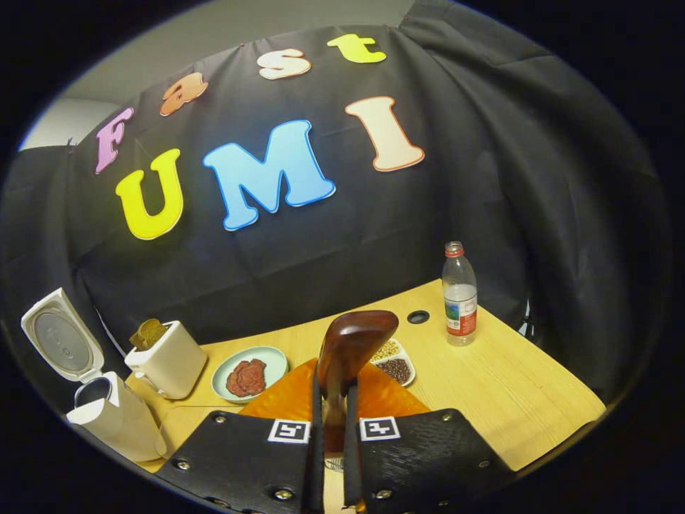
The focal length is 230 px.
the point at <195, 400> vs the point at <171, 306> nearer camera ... The point at <195, 400>.
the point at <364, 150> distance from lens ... 617 mm.
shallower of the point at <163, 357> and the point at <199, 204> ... The point at <163, 357>.
